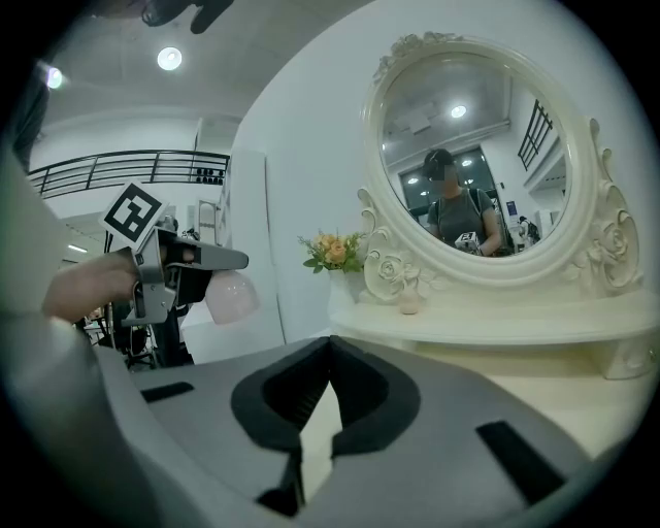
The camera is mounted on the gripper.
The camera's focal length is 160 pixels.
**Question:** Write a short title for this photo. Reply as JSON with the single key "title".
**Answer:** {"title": "Grippers at an Ornate White Vanity"}

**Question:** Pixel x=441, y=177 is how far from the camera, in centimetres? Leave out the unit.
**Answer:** 27.8

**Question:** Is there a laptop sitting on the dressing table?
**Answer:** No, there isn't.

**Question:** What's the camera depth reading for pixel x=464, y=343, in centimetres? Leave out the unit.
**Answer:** 16.5

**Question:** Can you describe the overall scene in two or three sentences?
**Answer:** A grey and black gripper points toward a cream dressing table with an ornately carved oval mirror, which reflects a person in a dark cap. A vase of orange and yellow flowers stands beside the mirror, and on the left a second gripper with a black-and-white square marker holds a pale pink, rounded object. Behind it is a white-walled room with ceiling lights and an upper level with a black railing.

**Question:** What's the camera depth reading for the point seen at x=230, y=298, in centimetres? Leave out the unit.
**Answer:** 18.3

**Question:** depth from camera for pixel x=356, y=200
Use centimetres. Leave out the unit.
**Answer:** 46.5

